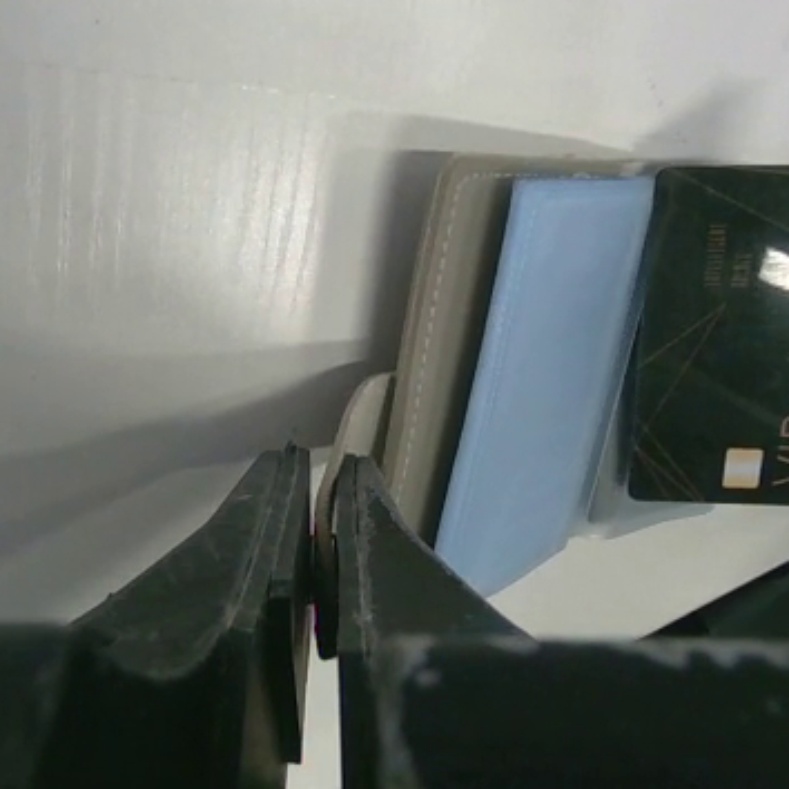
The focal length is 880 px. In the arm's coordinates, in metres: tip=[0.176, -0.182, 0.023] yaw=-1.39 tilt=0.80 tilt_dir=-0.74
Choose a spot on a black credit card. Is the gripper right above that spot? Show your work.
Black credit card: at (767, 261)
Spot straight below the gripper: (282, 429)
Gap right in the image ≈ 0.114 m
Gap up in the image ≈ 0.016 m
Image right, in the arm's axes = (cos(yaw), sin(yaw)) = (cos(-1.39), sin(-1.39)) = (0.180, -0.984)
Image up, in the arm's axes = (-sin(yaw), cos(yaw)) = (0.984, 0.180)
Move = gap right × image right + gap up × image up = 0.114 × (0.180, -0.984) + 0.016 × (0.984, 0.180) = (0.036, -0.109) m
Goal = tip + move = (0.176, -0.182) + (0.036, -0.109) = (0.212, -0.291) m
Distance to move = √(0.036² + (-0.109)²) = 0.115 m
Lined up (within 0.02 m)? 0.115 ≥ 0.02, so no
